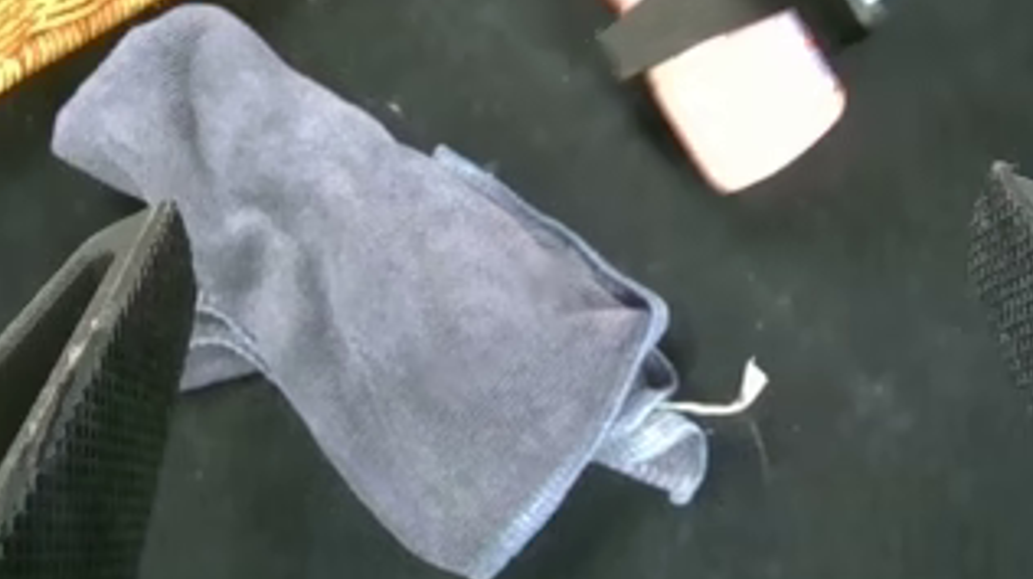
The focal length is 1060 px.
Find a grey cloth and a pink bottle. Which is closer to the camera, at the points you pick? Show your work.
Grey cloth: pixel (446, 332), depth ≈ 25.9 cm
Pink bottle: pixel (753, 93), depth ≈ 30.4 cm
Compare the depths: 25.9 < 30.4
Closer: grey cloth
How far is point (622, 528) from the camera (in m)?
0.29
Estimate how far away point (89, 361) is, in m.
0.10
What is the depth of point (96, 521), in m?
0.10
